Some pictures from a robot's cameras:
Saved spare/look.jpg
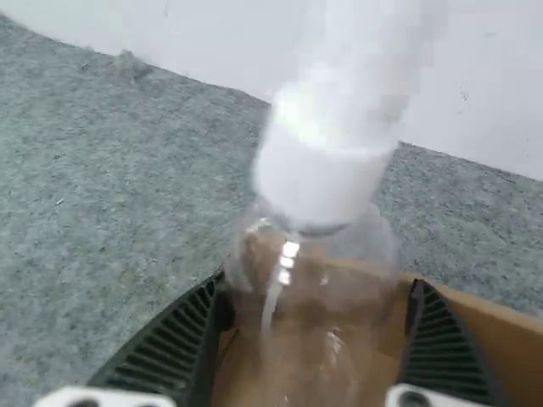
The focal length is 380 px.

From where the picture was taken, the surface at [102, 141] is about 32.5 centimeters away.
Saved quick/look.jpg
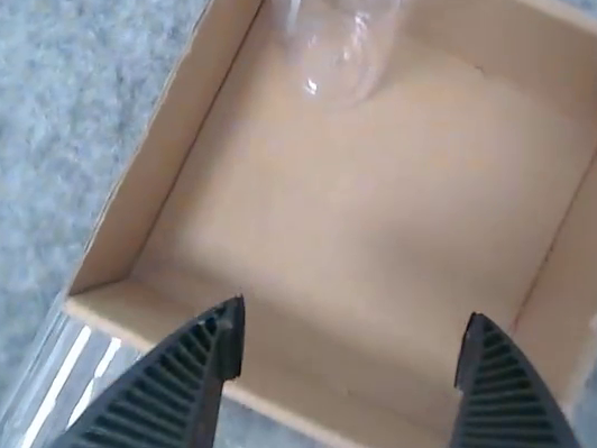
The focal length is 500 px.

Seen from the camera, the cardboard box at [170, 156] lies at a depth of 21.2 centimeters.
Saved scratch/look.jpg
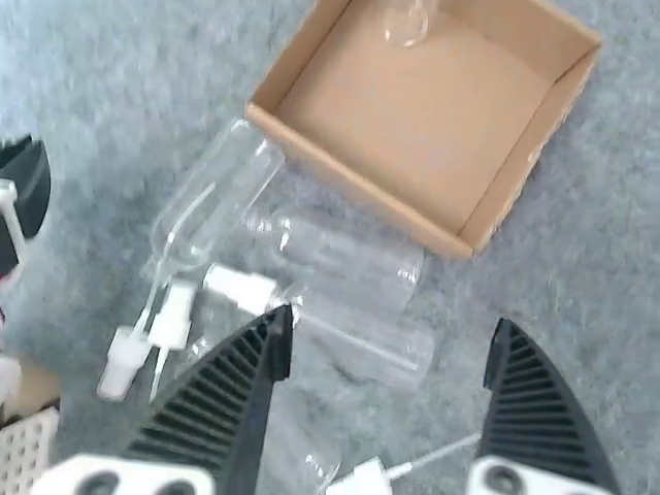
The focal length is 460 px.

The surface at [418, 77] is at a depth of 33.3 centimeters.
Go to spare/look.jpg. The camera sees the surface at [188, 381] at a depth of 8.5 centimeters.
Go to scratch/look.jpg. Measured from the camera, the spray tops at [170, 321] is 29.6 centimeters away.
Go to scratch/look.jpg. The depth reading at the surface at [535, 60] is 32.7 centimeters.
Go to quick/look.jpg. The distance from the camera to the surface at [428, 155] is 21.9 centimeters.
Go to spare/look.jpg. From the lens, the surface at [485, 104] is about 27.2 centimeters away.
